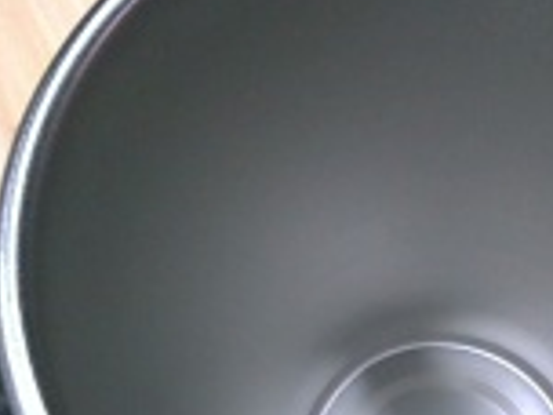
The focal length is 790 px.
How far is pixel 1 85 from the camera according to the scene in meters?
0.397

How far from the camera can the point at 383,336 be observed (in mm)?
125

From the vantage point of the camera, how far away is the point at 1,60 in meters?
0.405

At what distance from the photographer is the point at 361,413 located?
12.2cm

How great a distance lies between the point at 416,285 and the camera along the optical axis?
0.120 meters

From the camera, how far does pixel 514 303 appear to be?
118 mm

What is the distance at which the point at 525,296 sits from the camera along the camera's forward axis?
0.382ft

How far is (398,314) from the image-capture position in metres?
0.123
